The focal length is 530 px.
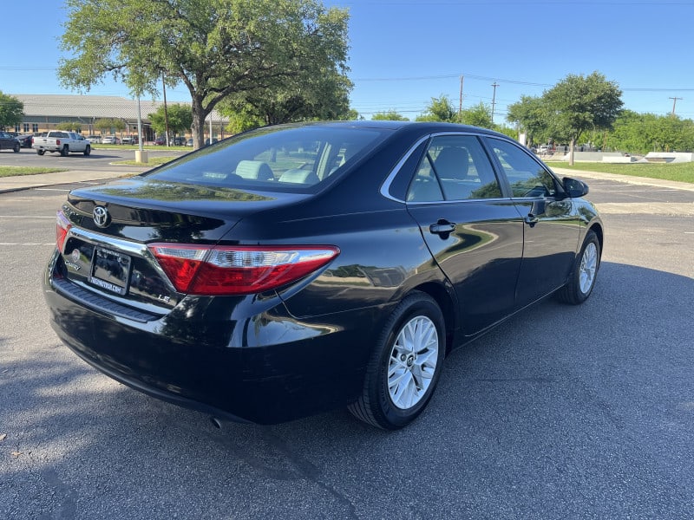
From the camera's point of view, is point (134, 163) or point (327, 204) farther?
point (134, 163)

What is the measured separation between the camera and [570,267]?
4.85m

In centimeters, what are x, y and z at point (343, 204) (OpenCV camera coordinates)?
(-1, -27, 254)

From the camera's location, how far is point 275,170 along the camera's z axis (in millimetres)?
3062

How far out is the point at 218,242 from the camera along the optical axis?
214 cm

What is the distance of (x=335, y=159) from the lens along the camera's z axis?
296 cm

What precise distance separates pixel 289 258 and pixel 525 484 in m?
1.55

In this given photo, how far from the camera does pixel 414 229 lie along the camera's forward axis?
2812mm

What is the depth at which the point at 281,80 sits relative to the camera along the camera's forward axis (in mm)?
27625

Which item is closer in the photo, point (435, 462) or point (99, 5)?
point (435, 462)

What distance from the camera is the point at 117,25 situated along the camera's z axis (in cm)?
2281

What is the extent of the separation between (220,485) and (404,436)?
3.32ft

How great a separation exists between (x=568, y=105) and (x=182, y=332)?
42323mm

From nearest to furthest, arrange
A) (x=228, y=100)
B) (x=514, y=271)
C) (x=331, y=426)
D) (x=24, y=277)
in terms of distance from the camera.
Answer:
(x=331, y=426)
(x=514, y=271)
(x=24, y=277)
(x=228, y=100)

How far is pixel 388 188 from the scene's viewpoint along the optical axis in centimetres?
281

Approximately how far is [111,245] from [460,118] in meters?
59.3

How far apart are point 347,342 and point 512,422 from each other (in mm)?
1272

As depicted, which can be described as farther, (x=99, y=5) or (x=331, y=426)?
(x=99, y=5)

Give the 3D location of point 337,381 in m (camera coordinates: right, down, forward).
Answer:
(-0.04, 0.57, 2.47)

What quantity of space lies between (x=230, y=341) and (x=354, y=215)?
33.4 inches

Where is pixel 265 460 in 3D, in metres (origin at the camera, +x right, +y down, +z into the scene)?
(-0.41, 1.00, 2.65)

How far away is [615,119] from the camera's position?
4047 cm

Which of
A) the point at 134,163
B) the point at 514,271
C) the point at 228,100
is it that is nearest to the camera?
the point at 514,271
